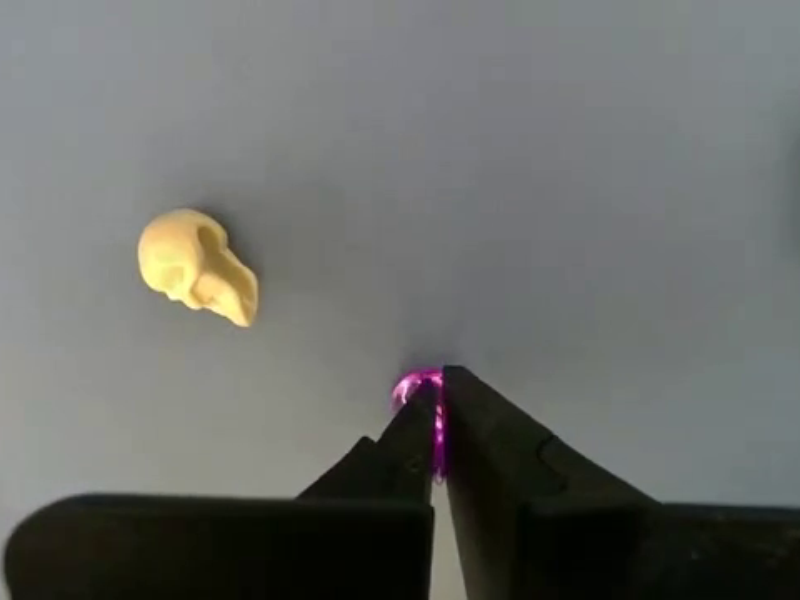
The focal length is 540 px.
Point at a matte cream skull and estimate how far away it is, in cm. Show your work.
Pixel: (192, 269)
Endpoints: (143, 236), (256, 288)
Apparent size = √((256 − 143)² + (288 − 236)²) = 124 px
True size ≈ 2.2 cm
Depth = focal length × true size / apparent size = 540 × 2.2 / 124 = 9.6 cm
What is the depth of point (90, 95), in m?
0.096
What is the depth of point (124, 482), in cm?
13.1
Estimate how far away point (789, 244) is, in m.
0.100
